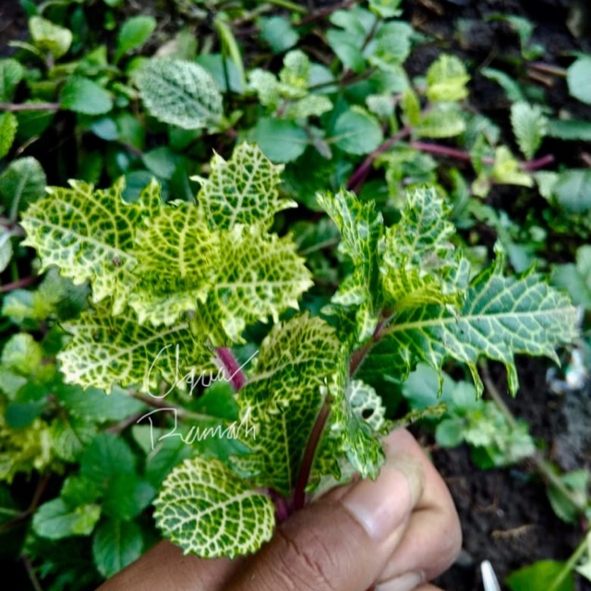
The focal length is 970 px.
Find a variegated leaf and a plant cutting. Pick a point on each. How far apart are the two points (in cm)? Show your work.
Variegated leaf: at (212, 511), depth: about 21.6 cm
Plant cutting: at (303, 355), depth: about 20.5 cm
Gap across the image: about 4.1 cm
Depth gap = 21.6 - 20.5 = 1.1 cm
Straight-line distance = sqrt(gap across the image^2 + depth gap^2) = sqrt(4.1^2 + 1.1^2) = 4.2 cm
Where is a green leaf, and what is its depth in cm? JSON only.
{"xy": [481, 327], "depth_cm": 20.6}
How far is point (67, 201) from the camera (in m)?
0.193
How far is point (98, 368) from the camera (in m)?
0.193
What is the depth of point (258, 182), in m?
0.197
